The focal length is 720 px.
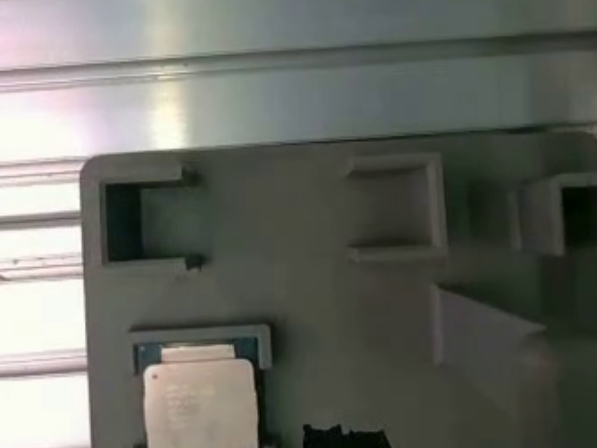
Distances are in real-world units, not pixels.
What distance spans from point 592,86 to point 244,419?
0.657ft

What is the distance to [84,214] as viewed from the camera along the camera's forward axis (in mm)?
294

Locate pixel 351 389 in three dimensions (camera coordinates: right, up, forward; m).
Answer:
(0.022, -0.067, 0.296)

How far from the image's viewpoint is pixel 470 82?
0.30 metres

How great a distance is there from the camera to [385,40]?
0.30 meters

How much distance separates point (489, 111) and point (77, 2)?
18.0cm

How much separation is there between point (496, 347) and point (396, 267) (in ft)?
0.33

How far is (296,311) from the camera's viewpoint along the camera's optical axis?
0.29 m

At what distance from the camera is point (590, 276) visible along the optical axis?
299 millimetres

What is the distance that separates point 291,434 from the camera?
0.30 m

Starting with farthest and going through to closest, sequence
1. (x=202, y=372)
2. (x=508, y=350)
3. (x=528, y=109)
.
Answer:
(x=528, y=109) → (x=202, y=372) → (x=508, y=350)

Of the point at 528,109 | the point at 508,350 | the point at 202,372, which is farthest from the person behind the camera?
the point at 528,109

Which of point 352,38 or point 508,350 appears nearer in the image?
point 508,350

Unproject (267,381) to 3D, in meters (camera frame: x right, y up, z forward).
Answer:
(-0.012, -0.064, 0.295)

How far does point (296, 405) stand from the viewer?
29.6 cm

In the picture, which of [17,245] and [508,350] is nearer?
[508,350]

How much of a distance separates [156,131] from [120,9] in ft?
0.18

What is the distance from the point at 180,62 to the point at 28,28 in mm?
66

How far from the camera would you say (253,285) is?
11.59 inches

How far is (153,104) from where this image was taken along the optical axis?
0.979 feet

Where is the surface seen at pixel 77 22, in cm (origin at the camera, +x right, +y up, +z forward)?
(-9.3, 8.5, 29.8)

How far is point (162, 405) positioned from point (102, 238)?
2.81 inches
